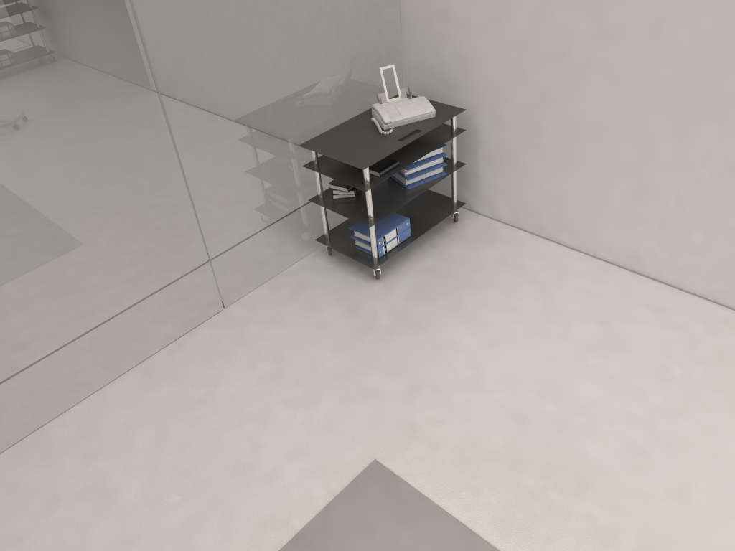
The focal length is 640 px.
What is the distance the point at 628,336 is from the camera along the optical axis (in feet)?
11.8

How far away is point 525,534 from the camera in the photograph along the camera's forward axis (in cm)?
273

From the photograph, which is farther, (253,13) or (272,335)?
(272,335)

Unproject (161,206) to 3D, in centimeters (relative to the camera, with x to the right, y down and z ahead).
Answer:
(-114, -38, 350)

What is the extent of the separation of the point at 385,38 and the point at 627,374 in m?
2.63

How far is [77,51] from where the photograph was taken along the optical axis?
2883 millimetres

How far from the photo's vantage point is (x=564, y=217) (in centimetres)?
422

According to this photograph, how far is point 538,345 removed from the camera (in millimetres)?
3618

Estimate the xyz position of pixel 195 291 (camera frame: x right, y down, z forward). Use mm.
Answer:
(-1054, 99, 3902)

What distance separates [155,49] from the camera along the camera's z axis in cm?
315

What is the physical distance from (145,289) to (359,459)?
1566mm

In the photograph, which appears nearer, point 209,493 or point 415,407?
point 209,493

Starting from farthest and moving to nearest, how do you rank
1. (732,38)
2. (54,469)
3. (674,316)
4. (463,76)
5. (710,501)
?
(463,76) → (674,316) → (54,469) → (732,38) → (710,501)

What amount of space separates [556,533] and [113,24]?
303cm

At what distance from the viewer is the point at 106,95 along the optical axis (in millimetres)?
3054

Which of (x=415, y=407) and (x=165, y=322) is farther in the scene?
(x=165, y=322)

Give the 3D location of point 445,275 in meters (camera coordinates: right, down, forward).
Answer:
(0.51, 0.00, 4.21)

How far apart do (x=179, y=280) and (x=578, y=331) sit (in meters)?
2.36

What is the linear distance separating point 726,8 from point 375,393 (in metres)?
2.53

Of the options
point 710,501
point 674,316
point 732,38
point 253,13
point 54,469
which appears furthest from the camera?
point 674,316

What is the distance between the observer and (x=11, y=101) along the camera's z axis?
2762mm

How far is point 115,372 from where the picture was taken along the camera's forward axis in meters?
3.69

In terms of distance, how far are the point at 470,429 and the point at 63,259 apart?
2.22 meters
